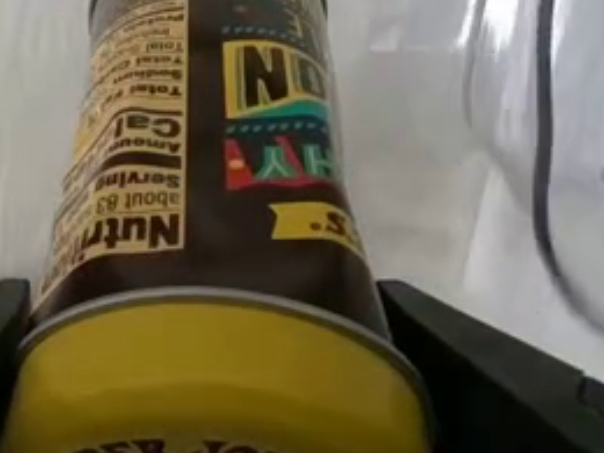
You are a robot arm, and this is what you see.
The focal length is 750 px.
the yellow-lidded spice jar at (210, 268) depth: 78 mm
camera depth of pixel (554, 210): 254 mm
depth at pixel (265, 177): 90 mm
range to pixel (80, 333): 73 mm
